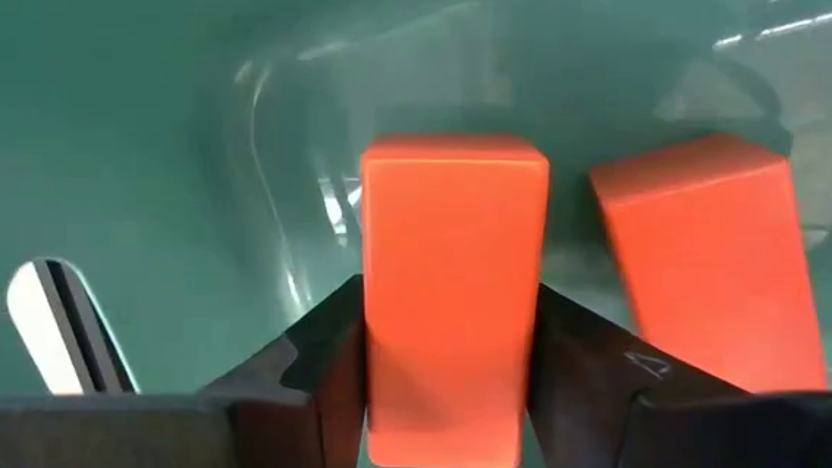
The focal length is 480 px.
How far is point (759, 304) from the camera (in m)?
0.082
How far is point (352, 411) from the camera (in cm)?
7.8
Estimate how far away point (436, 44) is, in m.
0.109
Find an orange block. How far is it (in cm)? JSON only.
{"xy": [455, 189], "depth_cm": 7.5}
